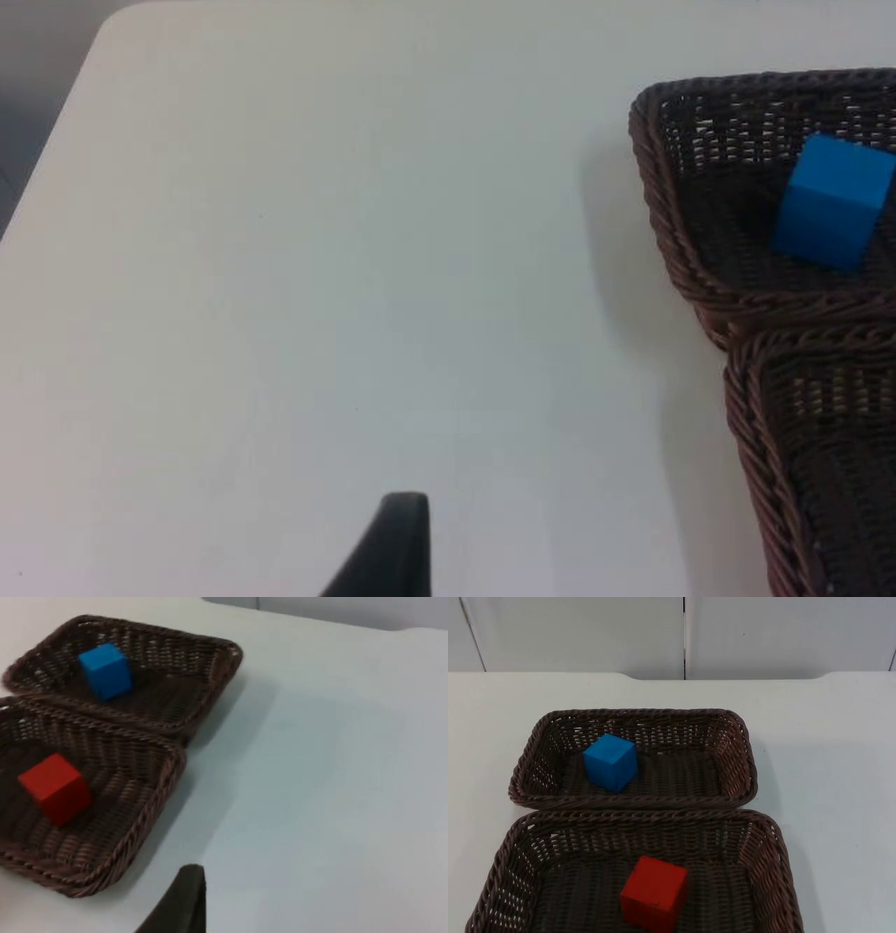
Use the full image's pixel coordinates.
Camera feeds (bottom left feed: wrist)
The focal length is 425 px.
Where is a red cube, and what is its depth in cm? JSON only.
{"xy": [54, 788], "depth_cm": 44.1}
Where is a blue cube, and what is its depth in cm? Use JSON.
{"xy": [105, 671], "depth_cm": 57.3}
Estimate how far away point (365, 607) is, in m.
0.718
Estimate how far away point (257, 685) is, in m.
0.628
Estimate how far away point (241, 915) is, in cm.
39.8
